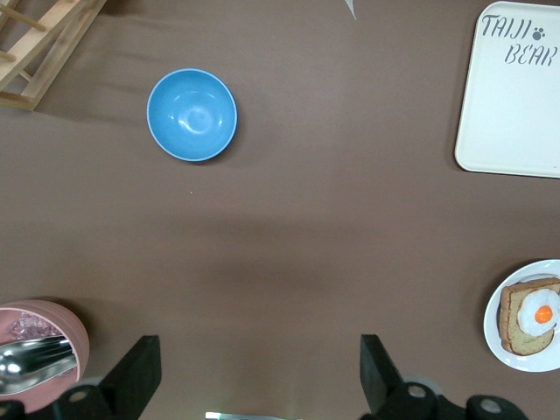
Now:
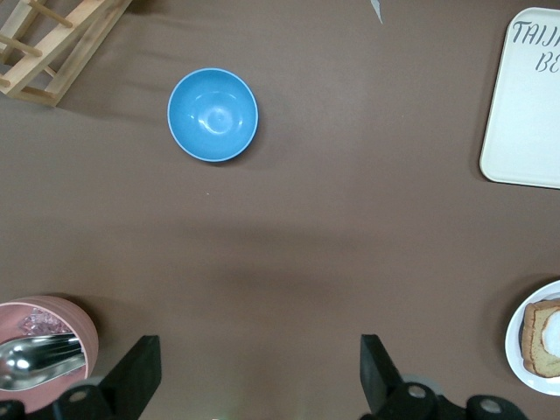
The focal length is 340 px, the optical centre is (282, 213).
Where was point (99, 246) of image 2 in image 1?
[85, 248]
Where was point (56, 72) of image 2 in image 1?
[32, 76]
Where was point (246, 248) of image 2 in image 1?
[231, 244]
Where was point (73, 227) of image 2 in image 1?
[58, 231]
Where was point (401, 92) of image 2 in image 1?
[377, 86]
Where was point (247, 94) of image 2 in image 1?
[225, 94]
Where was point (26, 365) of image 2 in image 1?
[17, 369]
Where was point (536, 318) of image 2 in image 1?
[512, 300]
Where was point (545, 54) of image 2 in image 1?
[513, 46]
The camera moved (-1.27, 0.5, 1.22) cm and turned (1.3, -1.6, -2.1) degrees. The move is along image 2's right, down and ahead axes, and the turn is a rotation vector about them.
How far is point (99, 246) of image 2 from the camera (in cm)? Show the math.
Match in image 1: (85, 248)
Lens distortion: small
Corrected for the turn = (85, 248) rotated by (-1.3, 1.6, 2.1) degrees = (96, 248)
Shift in x = 96 - 99 = -3 px, too small to triangulate
Estimated depth: about 58.9 cm
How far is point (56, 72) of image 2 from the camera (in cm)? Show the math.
Match in image 1: (32, 76)
Lens distortion: small
Corrected for the turn = (32, 76) rotated by (-1.3, 1.6, 2.1) degrees = (53, 79)
Shift in y = 79 - 72 = 7 px, too small to triangulate
Estimated depth: about 53.6 cm
